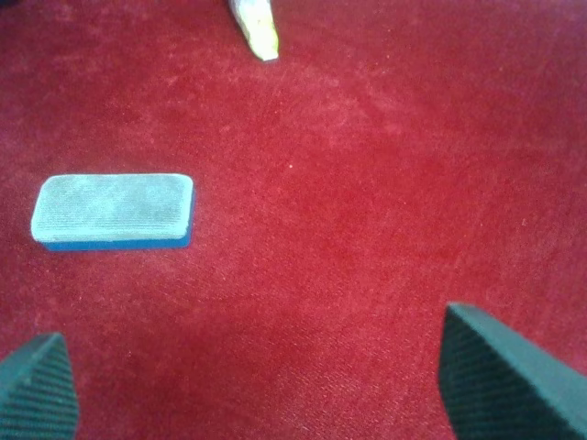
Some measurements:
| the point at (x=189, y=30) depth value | 513 mm |
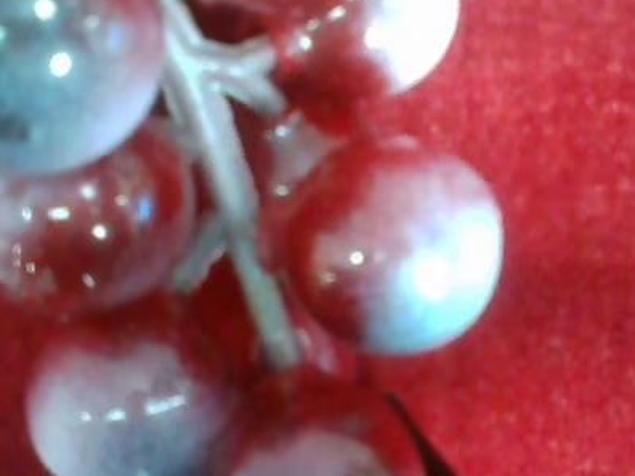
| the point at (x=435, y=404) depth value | 117 mm |
